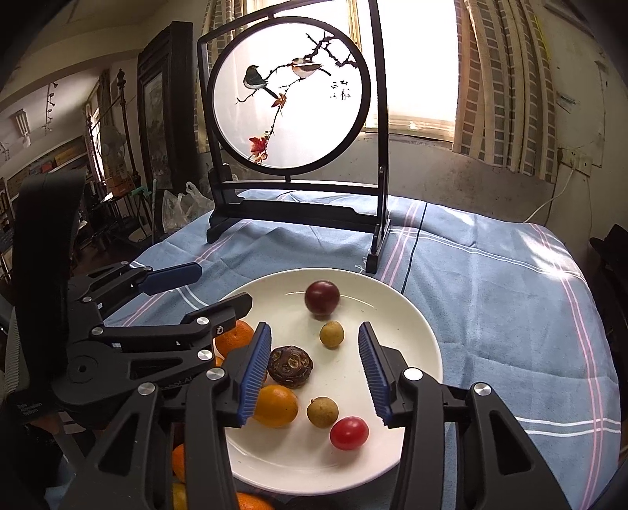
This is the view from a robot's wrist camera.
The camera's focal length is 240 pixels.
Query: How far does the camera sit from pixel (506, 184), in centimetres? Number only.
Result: 73
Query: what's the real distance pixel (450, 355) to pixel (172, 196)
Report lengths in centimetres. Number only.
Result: 135
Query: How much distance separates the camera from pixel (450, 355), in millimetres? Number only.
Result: 222
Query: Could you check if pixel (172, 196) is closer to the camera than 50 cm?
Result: No
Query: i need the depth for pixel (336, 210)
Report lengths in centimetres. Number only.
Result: 41
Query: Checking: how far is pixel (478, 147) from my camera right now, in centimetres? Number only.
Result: 62
